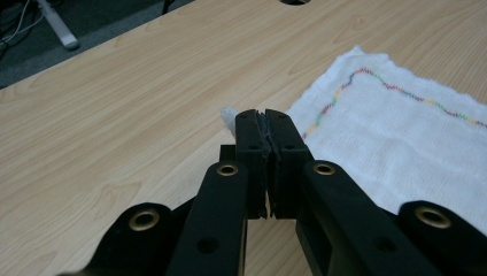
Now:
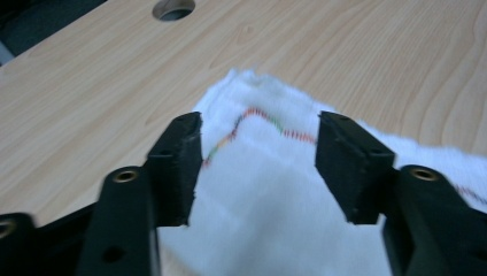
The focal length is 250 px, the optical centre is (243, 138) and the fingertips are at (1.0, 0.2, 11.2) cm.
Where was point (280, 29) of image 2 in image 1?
[388, 23]
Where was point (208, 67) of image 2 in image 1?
[332, 42]
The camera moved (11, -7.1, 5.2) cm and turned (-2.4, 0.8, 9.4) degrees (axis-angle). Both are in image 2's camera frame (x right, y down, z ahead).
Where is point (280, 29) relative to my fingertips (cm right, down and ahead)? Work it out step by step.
In image 1: (388, 23)
Lens distortion: small
Without the rotation = (388, 23) rotated by (2.4, -0.8, -9.4) degrees = (365, -11)
Parallax in x = 365 - 280 = 85 px
Pixels from centre = 365 - 243 = 122 px
Depth = (focal length * move right - pixels from centre * move ahead) / parallax = (250 * 11 - 122 * 5.2) / 85 = (2750 - 634.4) / 85 = 2115.6 / 85 = 24.9 cm
Right of the camera = (x - centre x) * depth / focal length = (280 - 243) * 24.9 / 250 = 3.7 cm
Down from the camera = (y - centre y) * depth / focal length = (29 - 138) * 24.9 / 250 = -10.9 cm
Offset = (right, down, depth) - fingertips = (3.7, -10.9, 24.9) - (1.0, 0.2, 11.2) = (2.7, -11.1, 13.7) cm
Would closing now pinch that exact spot? no
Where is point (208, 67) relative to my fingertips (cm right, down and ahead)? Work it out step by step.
In image 1: (332, 42)
Lens distortion: small
Without the rotation = (332, 42) rotated by (2.4, -0.8, -9.4) degrees = (312, 17)
Parallax in x = 312 - 208 = 104 px
Pixels from centre = 312 - 243 = 69 px
Depth = (focal length * move right - pixels from centre * move ahead) / parallax = (250 * 11 - 69 * 5.2) / 104 = (2750 - 358.8) / 104 = 2391.2 / 104 = 23.0 cm
Right of the camera = (x - centre x) * depth / focal length = (208 - 243) * 23.0 / 250 = -3.2 cm
Down from the camera = (y - centre y) * depth / focal length = (67 - 138) * 23.0 / 250 = -6.5 cm
Offset = (right, down, depth) - fingertips = (-3.2, -6.5, 23.0) - (1.0, 0.2, 11.2) = (-4.2, -6.7, 11.8) cm
Would closing now pinch that exact spot? no
